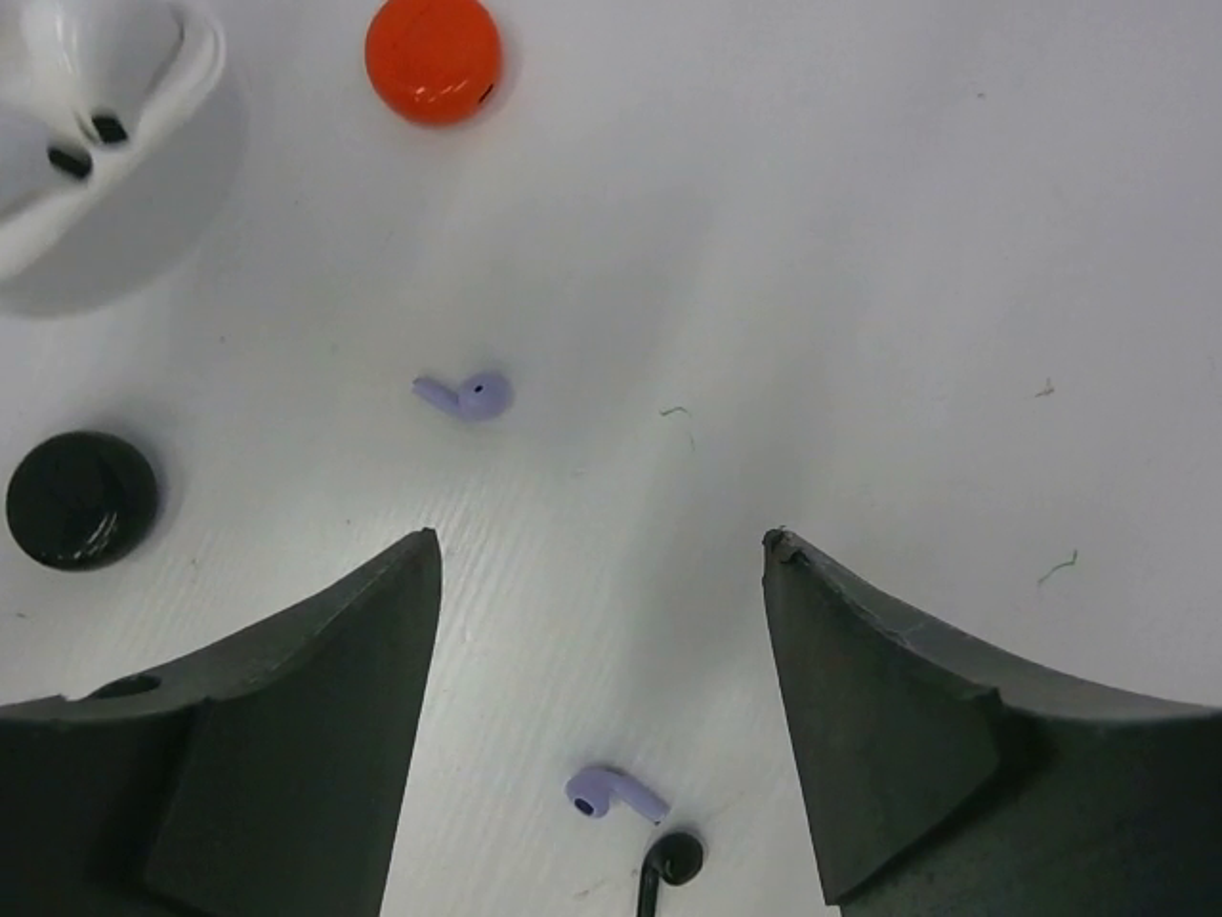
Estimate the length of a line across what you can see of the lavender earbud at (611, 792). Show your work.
Physical size ≈ 3.2 cm
Edges: (565, 787), (662, 798)
Apparent size = √((662 - 565)² + (798 - 787)²) = 98 px
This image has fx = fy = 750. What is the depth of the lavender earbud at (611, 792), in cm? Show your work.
Distance from the camera = focal length × physical size / apparent size = 750 × 3.2 / 98 = 24.5 cm
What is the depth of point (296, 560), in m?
0.259
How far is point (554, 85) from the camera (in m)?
0.273
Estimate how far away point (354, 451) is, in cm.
26.2
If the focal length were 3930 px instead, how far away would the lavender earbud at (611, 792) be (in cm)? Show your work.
Distance from the camera = focal length × physical size / apparent size = 3930 × 3.2 / 98 = 128.3 cm
